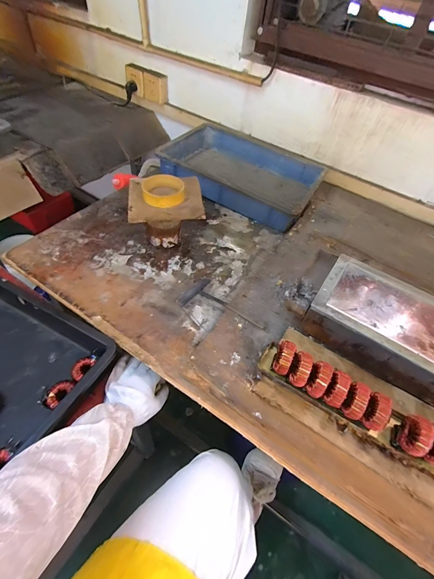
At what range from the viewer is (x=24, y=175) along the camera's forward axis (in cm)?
80.7

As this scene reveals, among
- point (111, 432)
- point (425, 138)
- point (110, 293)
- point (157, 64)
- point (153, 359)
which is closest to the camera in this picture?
point (111, 432)

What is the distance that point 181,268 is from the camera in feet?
2.101

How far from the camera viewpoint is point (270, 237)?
0.742 m

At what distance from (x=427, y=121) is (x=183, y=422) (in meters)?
1.232

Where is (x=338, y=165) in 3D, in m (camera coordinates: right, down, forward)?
(0.375, -0.383, 0.882)

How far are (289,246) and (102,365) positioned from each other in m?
0.480

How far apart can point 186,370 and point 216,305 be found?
0.523ft

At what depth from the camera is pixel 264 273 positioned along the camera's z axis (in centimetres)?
62.4

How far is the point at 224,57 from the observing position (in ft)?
2.846

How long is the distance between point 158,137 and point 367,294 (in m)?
1.024

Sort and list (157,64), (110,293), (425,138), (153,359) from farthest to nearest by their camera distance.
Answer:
1. (157,64)
2. (425,138)
3. (110,293)
4. (153,359)

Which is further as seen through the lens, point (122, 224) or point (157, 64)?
point (157, 64)

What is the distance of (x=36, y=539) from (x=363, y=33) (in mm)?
1090

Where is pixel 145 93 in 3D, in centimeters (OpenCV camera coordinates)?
(-25.7, -70.8, 102.9)

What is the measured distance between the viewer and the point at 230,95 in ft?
2.976

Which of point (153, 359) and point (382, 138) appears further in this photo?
point (382, 138)

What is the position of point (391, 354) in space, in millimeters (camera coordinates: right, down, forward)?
(272, 102, 445)

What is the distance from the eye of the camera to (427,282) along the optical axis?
2.167ft

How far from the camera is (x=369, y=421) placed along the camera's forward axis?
40.7cm

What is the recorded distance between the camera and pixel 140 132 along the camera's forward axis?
110.4 centimetres

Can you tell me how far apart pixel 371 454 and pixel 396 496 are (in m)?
0.053
